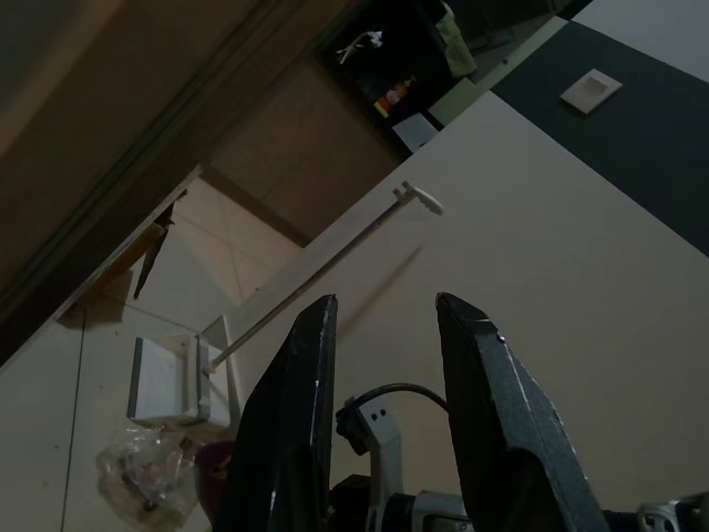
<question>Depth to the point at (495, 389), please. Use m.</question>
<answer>0.074</answer>
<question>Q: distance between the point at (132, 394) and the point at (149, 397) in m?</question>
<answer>0.037</answer>
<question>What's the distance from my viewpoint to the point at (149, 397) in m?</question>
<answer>0.938</answer>
